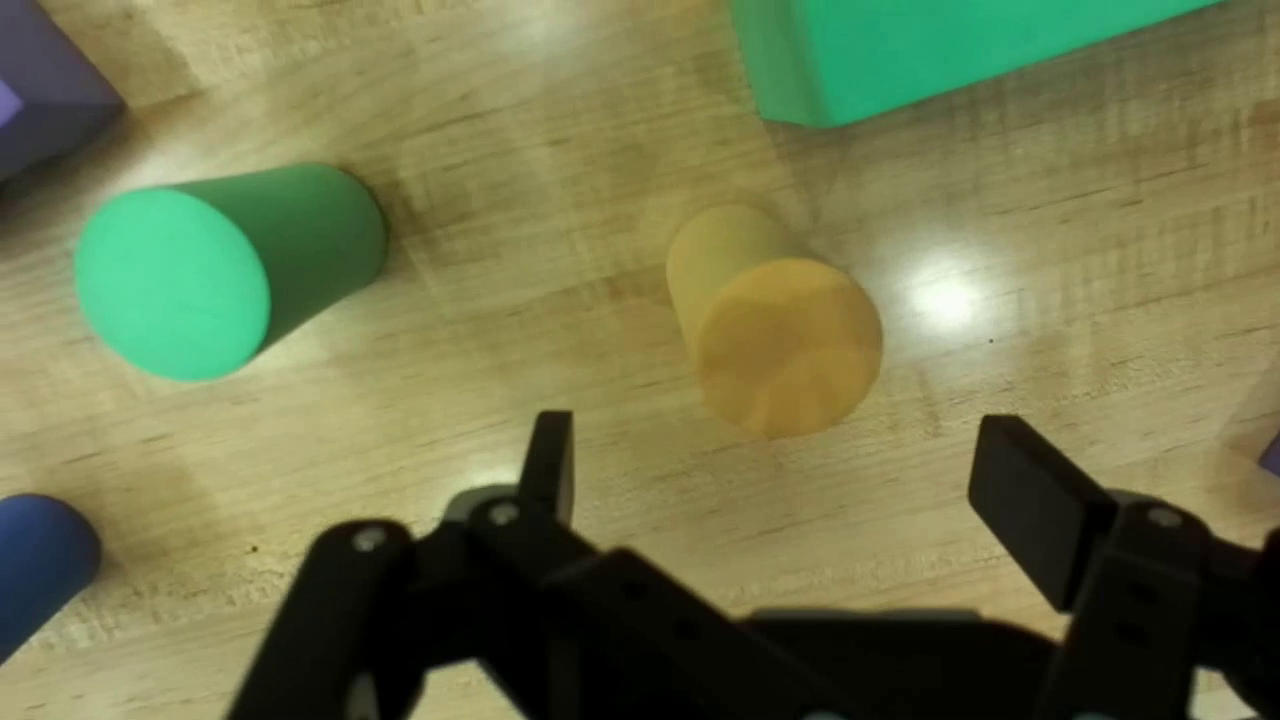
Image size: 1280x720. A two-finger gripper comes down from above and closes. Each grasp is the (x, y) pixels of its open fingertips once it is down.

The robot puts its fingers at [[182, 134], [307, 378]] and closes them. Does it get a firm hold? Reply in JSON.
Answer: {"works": true}

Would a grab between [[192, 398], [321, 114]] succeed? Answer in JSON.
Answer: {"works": true}

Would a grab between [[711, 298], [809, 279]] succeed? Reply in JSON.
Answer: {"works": false, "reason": "too_narrow"}

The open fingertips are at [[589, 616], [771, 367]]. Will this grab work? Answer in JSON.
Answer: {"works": false, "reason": "finger_hits_object"}

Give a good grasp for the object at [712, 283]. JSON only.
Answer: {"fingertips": [[655, 382], [872, 234]]}

